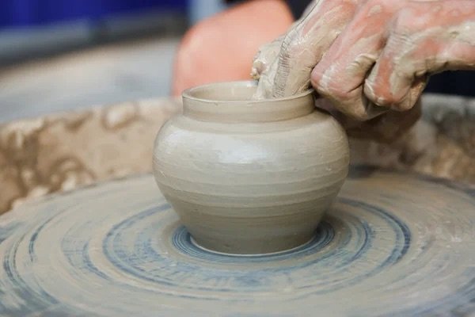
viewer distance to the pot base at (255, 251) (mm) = 719
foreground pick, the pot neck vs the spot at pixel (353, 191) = pot neck
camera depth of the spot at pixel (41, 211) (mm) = 834
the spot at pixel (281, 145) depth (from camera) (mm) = 691
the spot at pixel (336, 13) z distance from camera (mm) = 728
